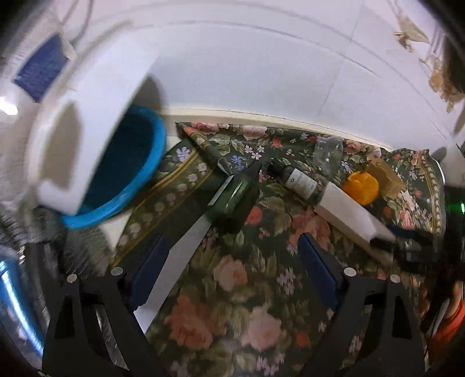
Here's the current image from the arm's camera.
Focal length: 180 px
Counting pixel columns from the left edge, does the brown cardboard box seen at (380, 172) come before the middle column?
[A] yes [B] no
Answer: B
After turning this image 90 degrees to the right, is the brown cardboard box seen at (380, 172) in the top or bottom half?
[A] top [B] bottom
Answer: B
